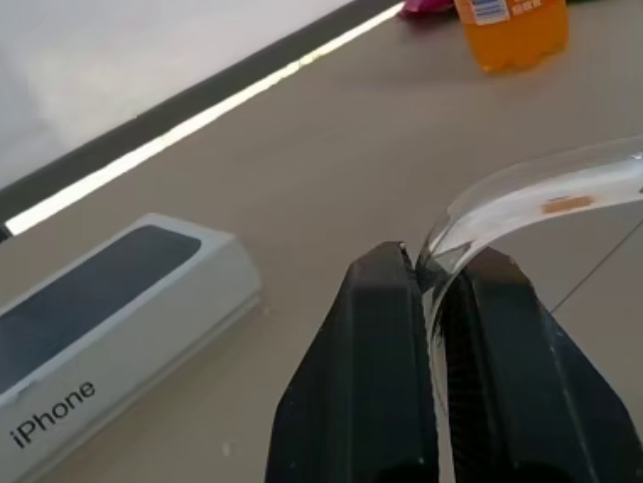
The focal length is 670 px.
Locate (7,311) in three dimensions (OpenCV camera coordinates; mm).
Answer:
(-137, 30, 298)

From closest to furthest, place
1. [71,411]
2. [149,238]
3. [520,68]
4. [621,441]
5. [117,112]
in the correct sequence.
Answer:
[621,441] → [71,411] → [149,238] → [520,68] → [117,112]

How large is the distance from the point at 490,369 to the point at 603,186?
34 millimetres

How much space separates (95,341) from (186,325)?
1.32 inches

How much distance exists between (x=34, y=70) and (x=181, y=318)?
461 mm

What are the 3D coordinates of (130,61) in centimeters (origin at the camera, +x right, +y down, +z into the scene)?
(-19.1, -18.1, 66.7)

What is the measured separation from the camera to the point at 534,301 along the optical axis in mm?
76

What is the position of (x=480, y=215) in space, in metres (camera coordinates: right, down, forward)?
(0.020, -0.003, 0.085)

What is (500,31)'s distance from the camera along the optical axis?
0.389 metres

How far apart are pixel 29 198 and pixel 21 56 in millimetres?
133

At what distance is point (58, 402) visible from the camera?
233 millimetres

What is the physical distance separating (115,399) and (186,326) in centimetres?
3.5

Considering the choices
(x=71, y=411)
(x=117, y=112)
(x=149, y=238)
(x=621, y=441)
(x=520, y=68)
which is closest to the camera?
(x=621, y=441)

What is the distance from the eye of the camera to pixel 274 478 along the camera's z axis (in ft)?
0.212

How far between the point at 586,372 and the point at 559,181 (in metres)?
0.027

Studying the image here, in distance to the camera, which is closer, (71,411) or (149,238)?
(71,411)

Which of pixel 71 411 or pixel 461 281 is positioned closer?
pixel 461 281

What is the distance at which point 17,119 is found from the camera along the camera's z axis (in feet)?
2.034

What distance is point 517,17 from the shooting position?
0.383m

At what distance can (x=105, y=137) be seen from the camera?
0.676m

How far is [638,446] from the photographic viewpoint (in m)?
0.062

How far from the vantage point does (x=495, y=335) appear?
0.071 m

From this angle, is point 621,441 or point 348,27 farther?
point 348,27
